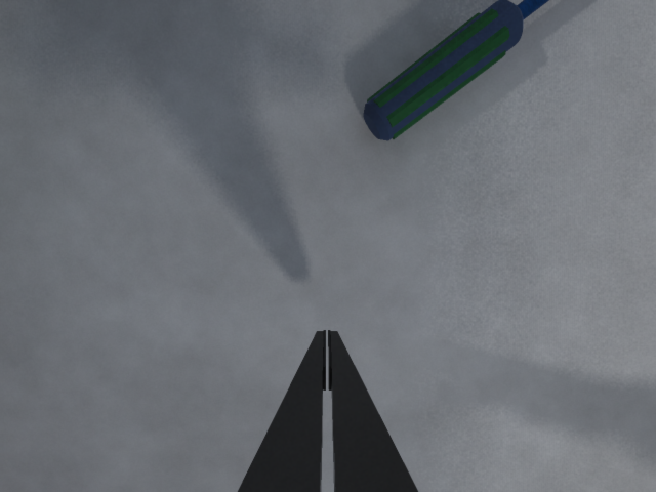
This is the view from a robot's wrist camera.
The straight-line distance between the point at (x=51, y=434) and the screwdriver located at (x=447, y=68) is 30.1 centimeters.
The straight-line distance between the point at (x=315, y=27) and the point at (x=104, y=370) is 22.1 centimeters.
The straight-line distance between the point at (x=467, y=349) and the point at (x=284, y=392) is 11.3 centimeters.
